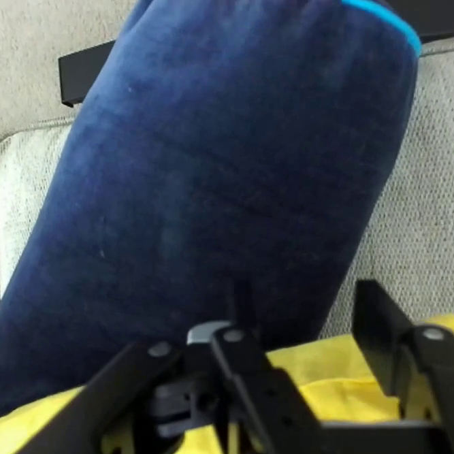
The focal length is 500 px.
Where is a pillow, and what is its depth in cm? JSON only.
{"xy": [213, 177], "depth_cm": 22.9}
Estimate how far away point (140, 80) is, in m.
0.23
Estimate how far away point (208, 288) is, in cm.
24.5
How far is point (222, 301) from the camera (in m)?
0.25
